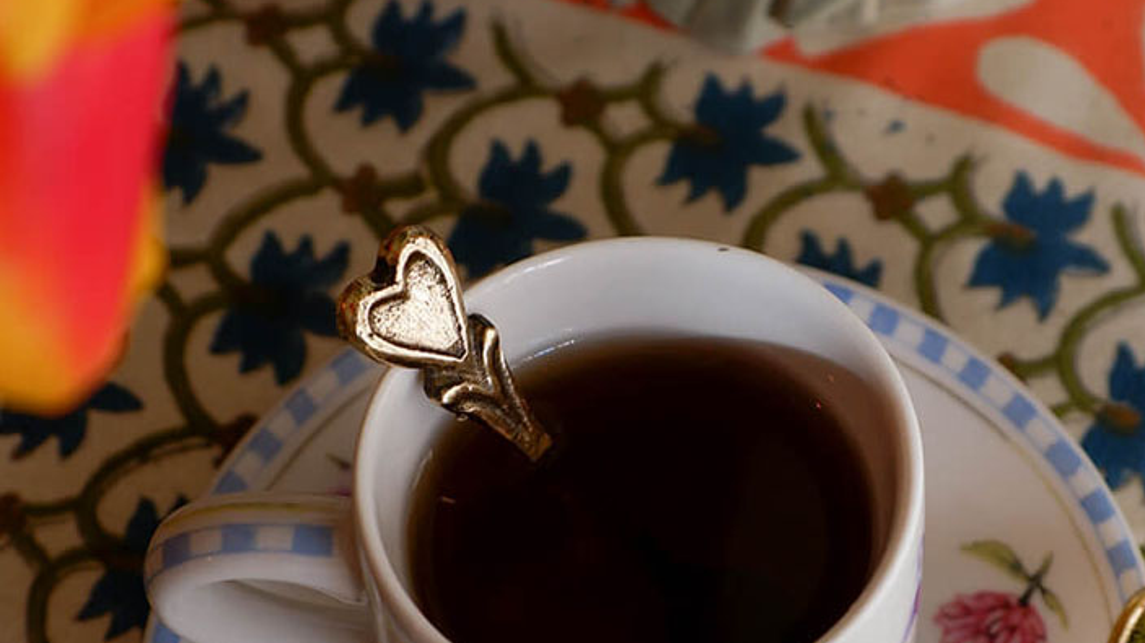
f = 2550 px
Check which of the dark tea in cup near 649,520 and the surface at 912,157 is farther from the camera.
The surface at 912,157.
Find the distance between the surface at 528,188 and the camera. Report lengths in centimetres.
About 44.9 cm.
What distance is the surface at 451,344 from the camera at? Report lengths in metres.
About 0.330 m.
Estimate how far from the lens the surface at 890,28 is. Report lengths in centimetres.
About 46.2 cm.
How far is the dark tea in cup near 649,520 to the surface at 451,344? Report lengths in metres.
About 0.044 m.
